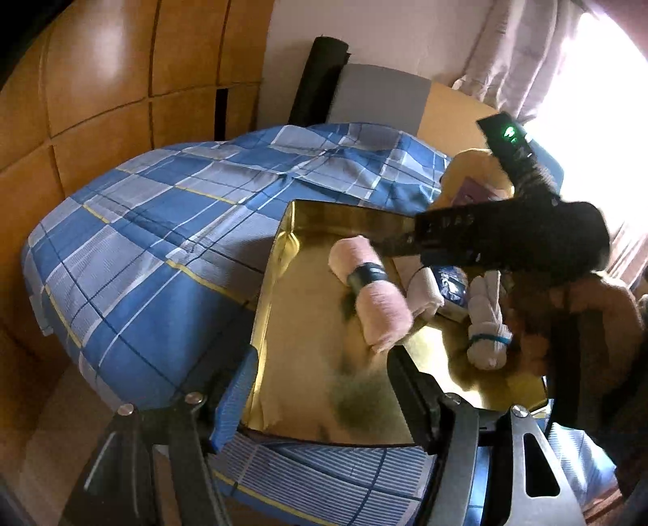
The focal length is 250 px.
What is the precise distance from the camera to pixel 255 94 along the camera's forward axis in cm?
102.7

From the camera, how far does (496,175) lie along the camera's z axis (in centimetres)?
27.3

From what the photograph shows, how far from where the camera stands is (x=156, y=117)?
1.910 ft

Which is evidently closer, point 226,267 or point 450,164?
point 226,267

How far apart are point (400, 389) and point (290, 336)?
5.82 inches

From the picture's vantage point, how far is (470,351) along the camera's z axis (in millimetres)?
224

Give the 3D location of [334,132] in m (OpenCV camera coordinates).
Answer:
(0.042, -0.492, 0.706)

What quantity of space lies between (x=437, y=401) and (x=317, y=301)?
196 mm

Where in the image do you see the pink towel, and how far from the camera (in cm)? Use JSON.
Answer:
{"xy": [371, 293], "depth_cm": 21.3}

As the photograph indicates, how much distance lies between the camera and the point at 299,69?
93.3 cm

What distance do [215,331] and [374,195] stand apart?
0.385 meters

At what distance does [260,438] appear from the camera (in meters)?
0.157

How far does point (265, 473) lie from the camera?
0.462 feet

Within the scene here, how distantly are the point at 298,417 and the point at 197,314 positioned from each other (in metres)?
0.138

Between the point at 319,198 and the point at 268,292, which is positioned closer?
the point at 268,292

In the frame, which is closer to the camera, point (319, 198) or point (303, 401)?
point (303, 401)

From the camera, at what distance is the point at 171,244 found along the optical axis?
288 mm

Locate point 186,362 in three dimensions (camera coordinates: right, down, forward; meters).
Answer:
(-0.120, 0.070, 0.189)
